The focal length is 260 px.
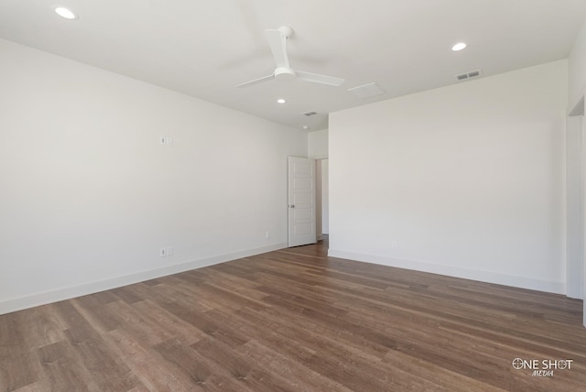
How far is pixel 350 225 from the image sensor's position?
5.19m

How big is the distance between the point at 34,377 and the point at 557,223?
5597 mm

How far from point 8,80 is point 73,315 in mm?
2728

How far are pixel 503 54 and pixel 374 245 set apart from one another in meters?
3.35

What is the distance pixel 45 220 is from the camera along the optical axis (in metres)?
3.11

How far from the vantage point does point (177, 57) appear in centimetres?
322

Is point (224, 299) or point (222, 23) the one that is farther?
point (224, 299)

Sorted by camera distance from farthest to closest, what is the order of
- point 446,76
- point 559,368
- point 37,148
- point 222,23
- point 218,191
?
point 218,191
point 446,76
point 37,148
point 222,23
point 559,368

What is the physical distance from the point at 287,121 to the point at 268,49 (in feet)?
9.94

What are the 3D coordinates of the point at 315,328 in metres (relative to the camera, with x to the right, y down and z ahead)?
(0.22, 1.29, 2.50)

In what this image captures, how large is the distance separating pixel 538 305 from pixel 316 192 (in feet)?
16.3

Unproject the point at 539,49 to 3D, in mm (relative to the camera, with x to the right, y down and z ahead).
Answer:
(2945, -1743, 3062)

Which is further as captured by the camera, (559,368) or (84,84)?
(84,84)

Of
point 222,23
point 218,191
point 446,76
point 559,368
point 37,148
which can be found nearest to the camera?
point 559,368

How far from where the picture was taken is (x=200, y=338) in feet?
7.68

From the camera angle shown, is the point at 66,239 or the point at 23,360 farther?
the point at 66,239

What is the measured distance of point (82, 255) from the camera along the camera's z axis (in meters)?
3.39

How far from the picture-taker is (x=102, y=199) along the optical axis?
11.6ft

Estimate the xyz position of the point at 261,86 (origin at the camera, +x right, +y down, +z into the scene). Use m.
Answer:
(-0.50, -1.73, 4.05)

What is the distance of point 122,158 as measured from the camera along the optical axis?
3.75 metres

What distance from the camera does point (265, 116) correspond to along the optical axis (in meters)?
5.74

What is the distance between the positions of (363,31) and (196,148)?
10.8 ft

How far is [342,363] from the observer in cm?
198
